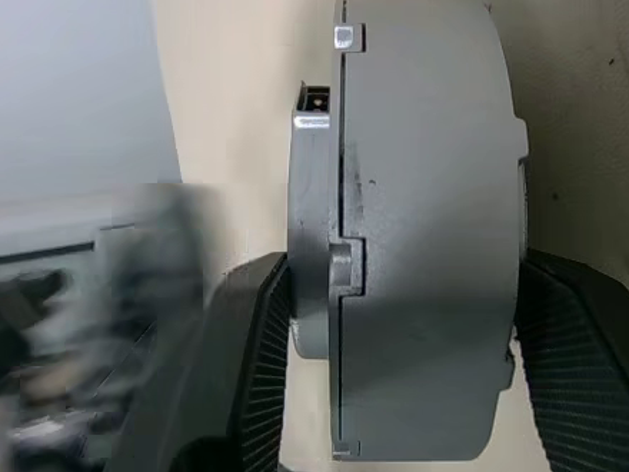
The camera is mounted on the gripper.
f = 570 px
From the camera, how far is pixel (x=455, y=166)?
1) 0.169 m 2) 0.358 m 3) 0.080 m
3)

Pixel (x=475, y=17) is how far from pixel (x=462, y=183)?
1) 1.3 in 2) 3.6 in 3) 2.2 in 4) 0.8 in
1)

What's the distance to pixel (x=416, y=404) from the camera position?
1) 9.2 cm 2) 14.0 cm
1)

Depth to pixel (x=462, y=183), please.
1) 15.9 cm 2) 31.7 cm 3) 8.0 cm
3)

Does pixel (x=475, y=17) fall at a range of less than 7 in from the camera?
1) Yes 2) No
1)

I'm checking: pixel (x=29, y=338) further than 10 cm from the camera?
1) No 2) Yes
2)

